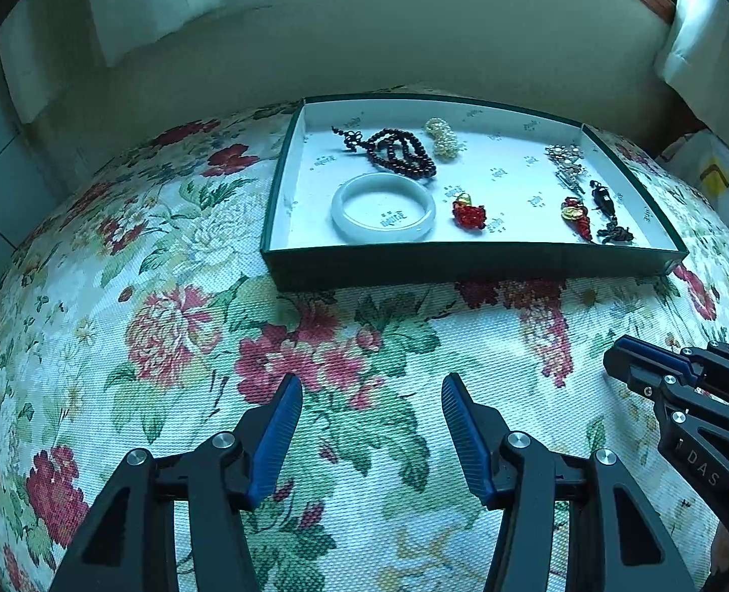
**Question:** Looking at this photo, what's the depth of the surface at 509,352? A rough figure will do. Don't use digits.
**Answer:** Fifteen centimetres.

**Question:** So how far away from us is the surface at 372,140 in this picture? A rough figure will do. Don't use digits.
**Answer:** Twenty-five centimetres.

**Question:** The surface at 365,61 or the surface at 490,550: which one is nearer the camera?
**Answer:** The surface at 490,550.

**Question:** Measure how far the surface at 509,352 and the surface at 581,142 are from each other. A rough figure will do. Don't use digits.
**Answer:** Thirty-two centimetres.

